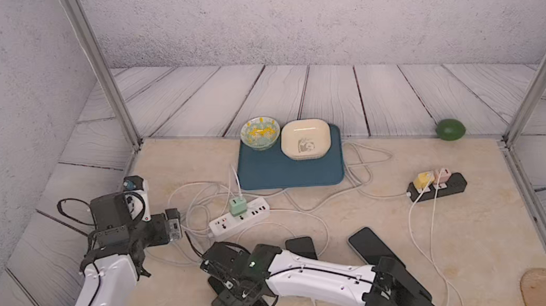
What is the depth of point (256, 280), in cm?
64.5
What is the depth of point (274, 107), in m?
1.192
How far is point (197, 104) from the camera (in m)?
1.175
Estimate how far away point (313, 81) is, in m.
1.126
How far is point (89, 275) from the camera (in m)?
0.569
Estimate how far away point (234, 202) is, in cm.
98.4
